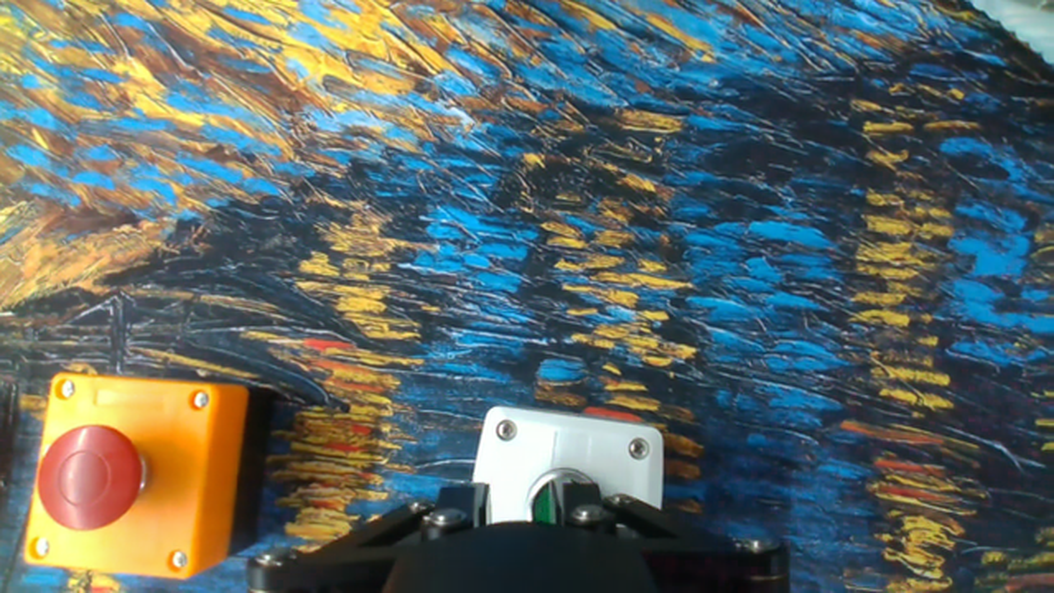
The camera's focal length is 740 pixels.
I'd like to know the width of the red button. 1.5 inches
